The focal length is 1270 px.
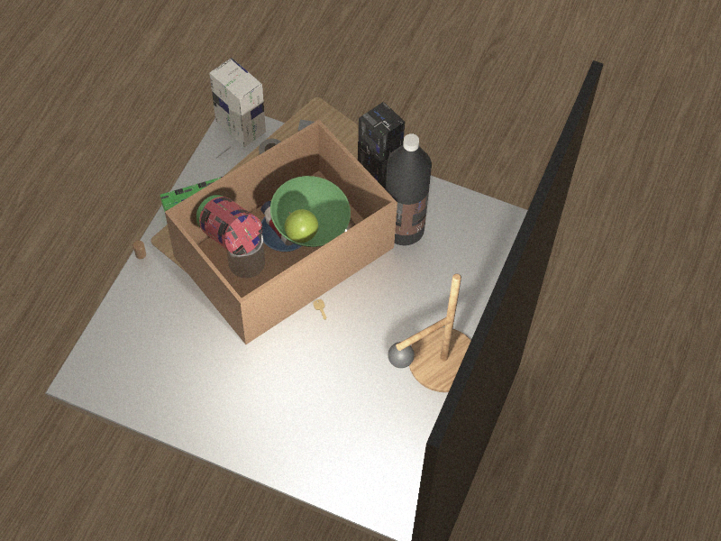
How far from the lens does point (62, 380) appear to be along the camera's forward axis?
2500 millimetres

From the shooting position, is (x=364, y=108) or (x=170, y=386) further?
(x=364, y=108)

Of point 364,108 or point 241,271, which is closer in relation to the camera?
point 241,271

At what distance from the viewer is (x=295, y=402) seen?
2.485 meters

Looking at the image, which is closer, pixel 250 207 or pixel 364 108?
pixel 250 207

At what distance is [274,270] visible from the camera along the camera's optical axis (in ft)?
8.638

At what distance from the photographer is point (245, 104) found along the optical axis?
2682mm

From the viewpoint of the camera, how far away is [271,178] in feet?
8.728

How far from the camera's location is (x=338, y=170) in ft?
8.762

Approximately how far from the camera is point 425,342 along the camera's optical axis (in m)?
2.543

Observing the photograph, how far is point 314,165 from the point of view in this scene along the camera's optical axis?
273.6cm

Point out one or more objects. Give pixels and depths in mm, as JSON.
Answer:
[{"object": "box", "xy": [238, 102], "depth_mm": 2668}, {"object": "bowl", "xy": [315, 202], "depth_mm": 2625}]

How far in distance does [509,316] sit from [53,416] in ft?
4.667

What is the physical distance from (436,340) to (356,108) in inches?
54.07

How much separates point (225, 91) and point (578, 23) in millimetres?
1632

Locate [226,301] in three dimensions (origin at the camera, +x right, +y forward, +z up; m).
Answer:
(-0.262, 2.482, -0.061)

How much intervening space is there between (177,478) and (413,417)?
2.988 feet

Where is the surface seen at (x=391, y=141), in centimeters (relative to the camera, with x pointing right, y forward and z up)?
(6.4, 260.5, 26.6)
